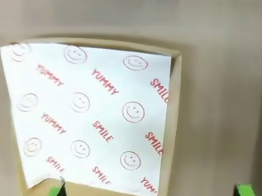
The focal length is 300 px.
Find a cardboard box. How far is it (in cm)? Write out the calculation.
Pixel: (90, 116)
Edge pixels: (13, 125), (175, 138)
Apparent size = √((175 − 13)² + (138 − 125)²) = 163 px
Actual size ≈ 13.1 cm
Depth = focal length × actual size / apparent size = 300 × 13.1 / 163 = 24.1 cm
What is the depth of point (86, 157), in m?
0.254
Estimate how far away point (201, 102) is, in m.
0.222
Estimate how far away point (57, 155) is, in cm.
25.8
